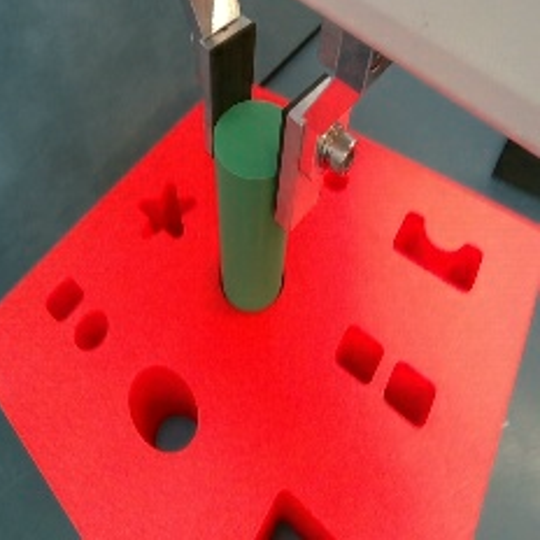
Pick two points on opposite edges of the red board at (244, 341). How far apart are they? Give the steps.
Actual span ≈ 25.8 cm
Edges: (7, 296), (510, 393)
Span in pixels = sqrt((510 - 7)^2 + (393 - 296)^2) = 512 px
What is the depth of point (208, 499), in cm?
14.9
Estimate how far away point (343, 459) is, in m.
0.151
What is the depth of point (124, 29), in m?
0.300
